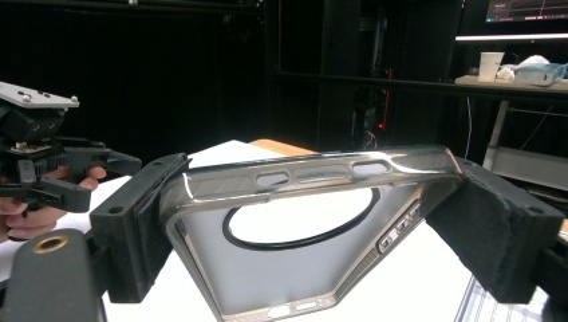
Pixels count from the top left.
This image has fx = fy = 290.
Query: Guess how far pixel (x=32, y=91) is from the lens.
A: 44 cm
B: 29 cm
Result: B
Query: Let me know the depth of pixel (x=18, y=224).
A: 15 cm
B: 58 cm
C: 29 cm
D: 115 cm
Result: C
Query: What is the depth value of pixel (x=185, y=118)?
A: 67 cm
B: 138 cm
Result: B
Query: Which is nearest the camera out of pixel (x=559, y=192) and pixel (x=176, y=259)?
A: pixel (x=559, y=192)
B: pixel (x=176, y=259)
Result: B
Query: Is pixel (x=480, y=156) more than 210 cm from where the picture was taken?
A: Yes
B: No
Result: B
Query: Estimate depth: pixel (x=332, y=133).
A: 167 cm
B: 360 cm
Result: A
